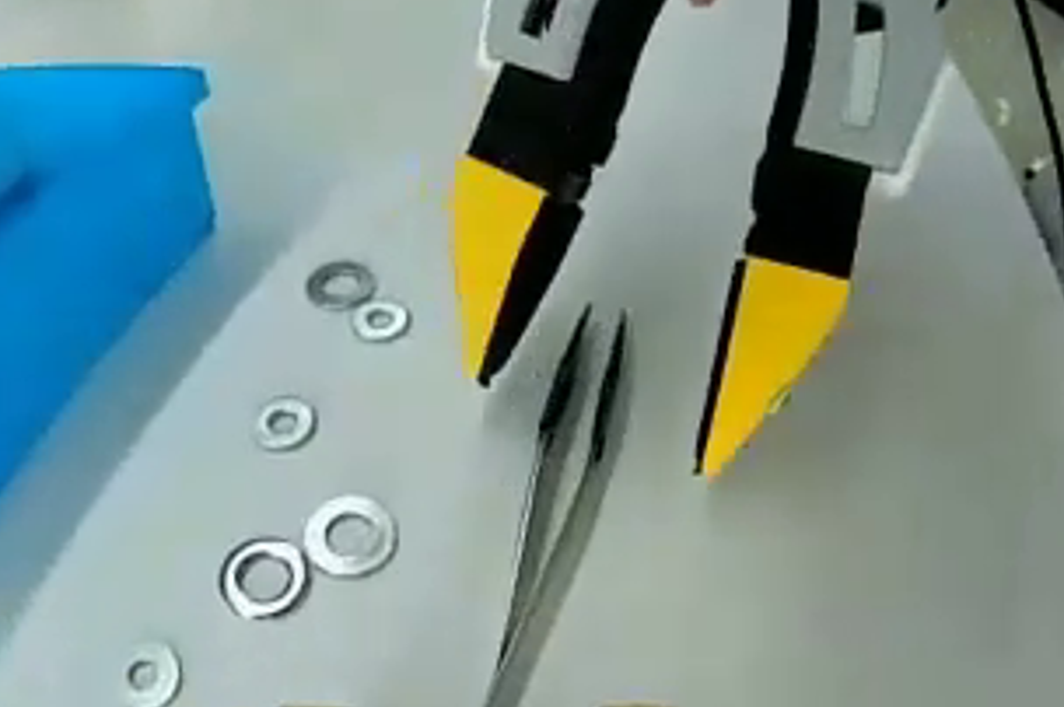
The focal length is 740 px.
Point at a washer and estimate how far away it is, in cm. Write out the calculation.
Location: (365, 554)
Edge pixels: (306, 537), (397, 537)
Size in the image = 397 − 306 = 91 px
True size ≈ 2.0 cm
Distance from the camera = focal length × true size / size in the image = 740 × 2.0 / 91 = 16.3 cm
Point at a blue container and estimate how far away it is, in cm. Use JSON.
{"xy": [92, 194], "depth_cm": 16.7}
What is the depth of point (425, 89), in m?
0.290
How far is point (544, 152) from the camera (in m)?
0.143
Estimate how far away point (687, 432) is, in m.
0.172
